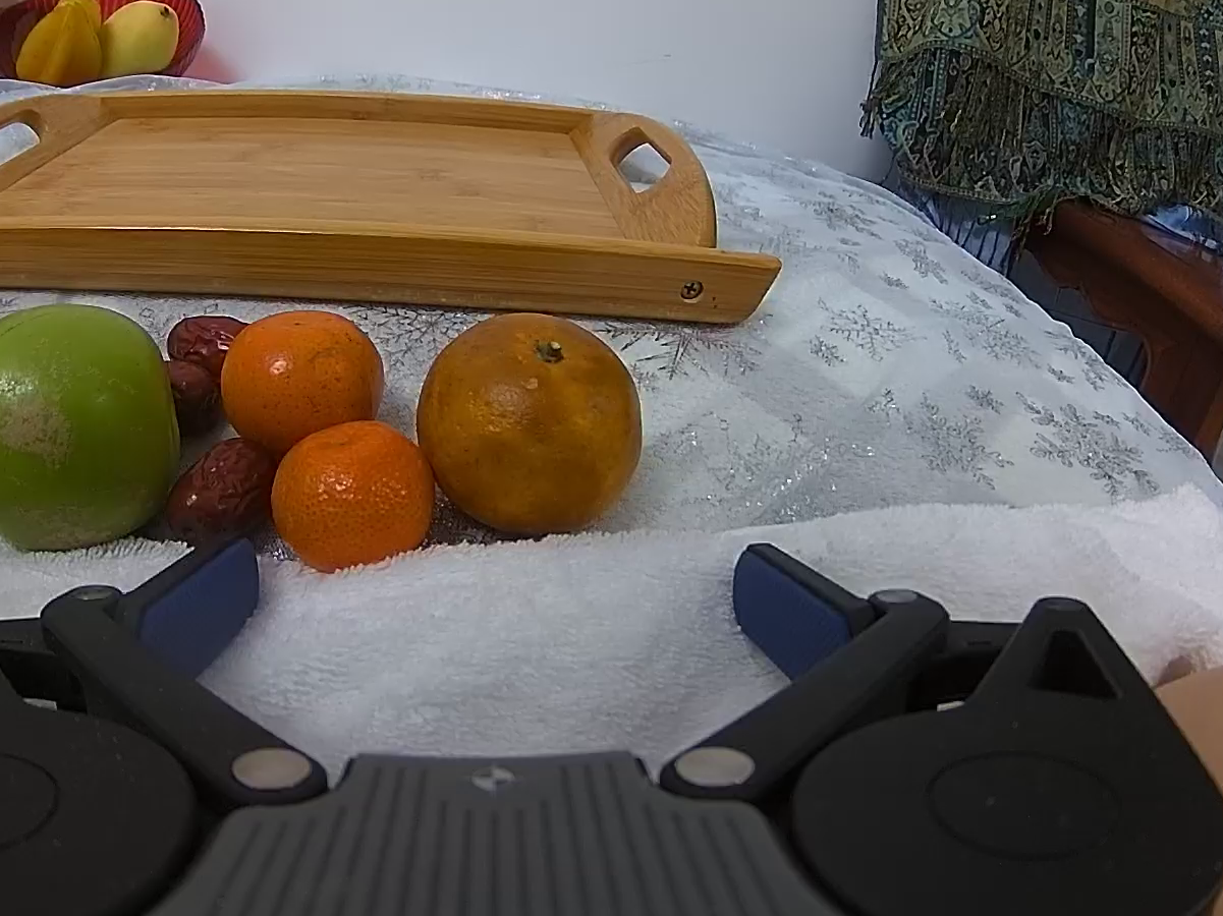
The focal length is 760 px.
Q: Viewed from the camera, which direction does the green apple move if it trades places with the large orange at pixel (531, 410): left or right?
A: Right.
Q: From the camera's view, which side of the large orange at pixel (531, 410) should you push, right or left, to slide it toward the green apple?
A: Right.
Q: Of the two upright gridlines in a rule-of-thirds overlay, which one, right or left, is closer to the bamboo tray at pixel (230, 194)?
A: Left.
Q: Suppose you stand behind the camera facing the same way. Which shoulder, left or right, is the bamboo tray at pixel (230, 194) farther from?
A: Right.
